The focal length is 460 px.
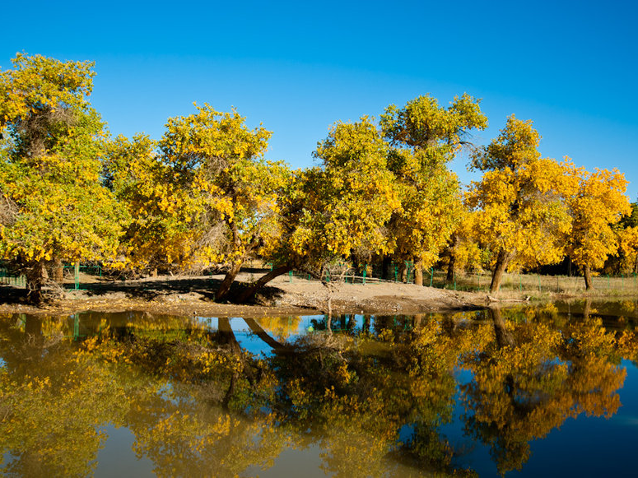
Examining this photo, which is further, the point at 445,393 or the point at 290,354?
the point at 290,354

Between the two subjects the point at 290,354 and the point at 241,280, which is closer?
the point at 290,354

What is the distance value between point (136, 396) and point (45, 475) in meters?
3.03

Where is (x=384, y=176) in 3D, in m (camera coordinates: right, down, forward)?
(2.85, -2.74, 20.08)

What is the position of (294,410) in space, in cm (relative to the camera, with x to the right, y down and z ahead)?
(-47, 328, 871)

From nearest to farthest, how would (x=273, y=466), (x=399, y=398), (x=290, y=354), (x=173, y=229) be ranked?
(x=273, y=466), (x=399, y=398), (x=290, y=354), (x=173, y=229)

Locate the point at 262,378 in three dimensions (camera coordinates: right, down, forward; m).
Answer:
(-1.34, 3.28, 10.74)

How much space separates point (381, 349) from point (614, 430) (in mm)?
6775

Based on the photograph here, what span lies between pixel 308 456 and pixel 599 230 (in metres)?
31.1

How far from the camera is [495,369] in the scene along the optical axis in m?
12.1

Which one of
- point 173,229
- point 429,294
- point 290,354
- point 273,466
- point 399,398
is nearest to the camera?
point 273,466

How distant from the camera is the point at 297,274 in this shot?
34.8m

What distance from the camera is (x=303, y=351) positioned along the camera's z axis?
536 inches

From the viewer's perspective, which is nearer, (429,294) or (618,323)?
(618,323)

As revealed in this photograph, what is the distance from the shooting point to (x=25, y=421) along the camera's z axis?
304 inches

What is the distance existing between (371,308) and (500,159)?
13657 mm

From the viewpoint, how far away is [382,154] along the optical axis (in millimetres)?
23071

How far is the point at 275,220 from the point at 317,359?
7517mm

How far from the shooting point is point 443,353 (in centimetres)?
1378

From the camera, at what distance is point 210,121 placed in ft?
59.4

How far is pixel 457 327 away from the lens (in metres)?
18.7

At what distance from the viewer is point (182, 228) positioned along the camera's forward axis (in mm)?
18062

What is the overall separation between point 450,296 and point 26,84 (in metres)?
23.8
